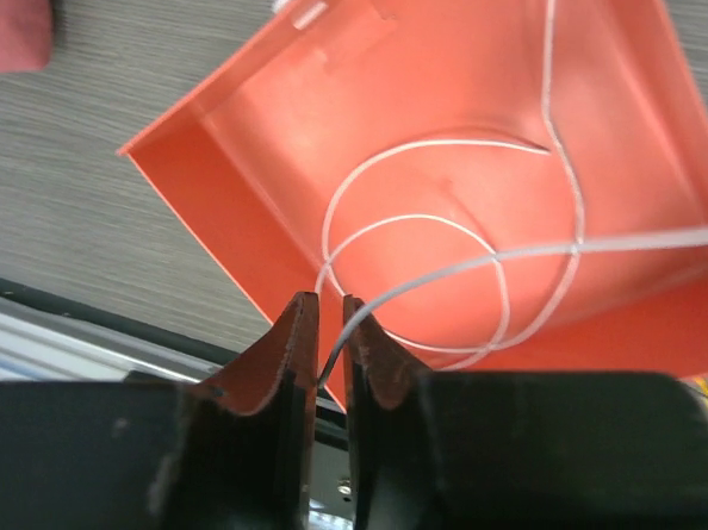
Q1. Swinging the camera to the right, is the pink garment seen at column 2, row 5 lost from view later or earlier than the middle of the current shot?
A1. earlier

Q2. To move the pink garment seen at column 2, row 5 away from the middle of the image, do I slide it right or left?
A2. left

